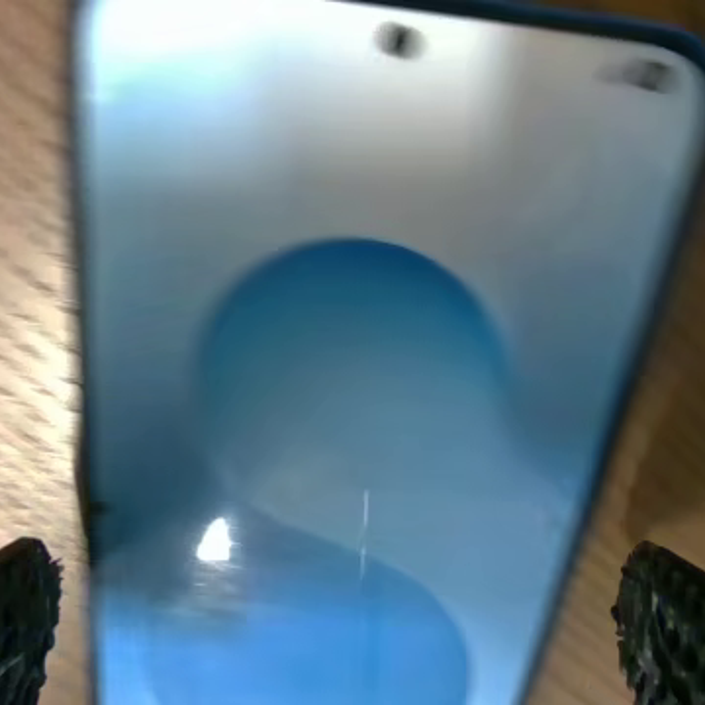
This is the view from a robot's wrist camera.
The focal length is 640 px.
The horizontal and vertical correction to target the phone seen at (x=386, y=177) is 0.3 inches right and 2.2 inches up.
The phone lies at roughly 3.3 inches from the camera.
